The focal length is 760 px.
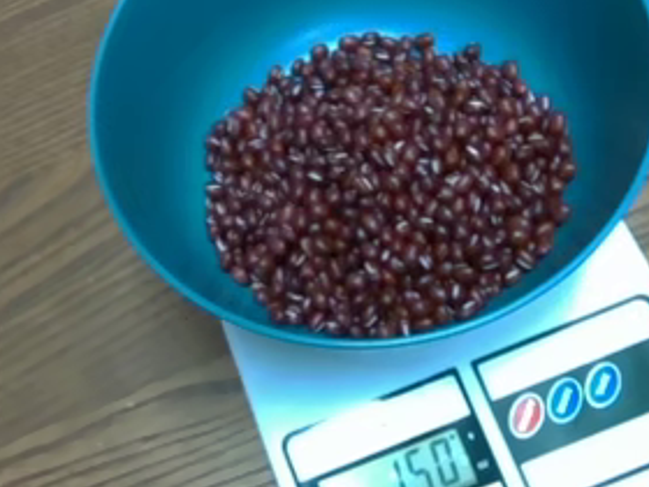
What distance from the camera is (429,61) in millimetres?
287

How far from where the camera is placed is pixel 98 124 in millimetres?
229

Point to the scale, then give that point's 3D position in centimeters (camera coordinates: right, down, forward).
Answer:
[613,420], at (10.0, 6.1, 26.0)

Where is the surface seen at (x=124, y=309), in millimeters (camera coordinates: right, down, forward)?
(-85, 28, 315)

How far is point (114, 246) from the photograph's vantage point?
12.86 inches

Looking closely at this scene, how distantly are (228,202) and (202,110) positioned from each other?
40 millimetres

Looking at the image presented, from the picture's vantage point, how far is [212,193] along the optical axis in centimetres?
27.5

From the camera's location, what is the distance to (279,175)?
0.271 metres

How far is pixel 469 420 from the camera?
264 mm

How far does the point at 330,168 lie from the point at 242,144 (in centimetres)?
3.8

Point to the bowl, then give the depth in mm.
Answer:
[184, 35], 270 mm

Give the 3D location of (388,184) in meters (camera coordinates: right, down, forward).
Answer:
(0.021, -0.020, 0.258)

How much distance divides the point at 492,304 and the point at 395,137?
0.223ft

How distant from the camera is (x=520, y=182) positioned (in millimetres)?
256

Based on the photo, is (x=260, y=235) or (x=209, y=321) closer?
(x=260, y=235)

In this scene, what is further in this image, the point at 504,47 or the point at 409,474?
the point at 504,47

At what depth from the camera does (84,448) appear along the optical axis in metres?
0.294

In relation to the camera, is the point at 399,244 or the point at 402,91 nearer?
the point at 399,244

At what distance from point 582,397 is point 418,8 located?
156 mm
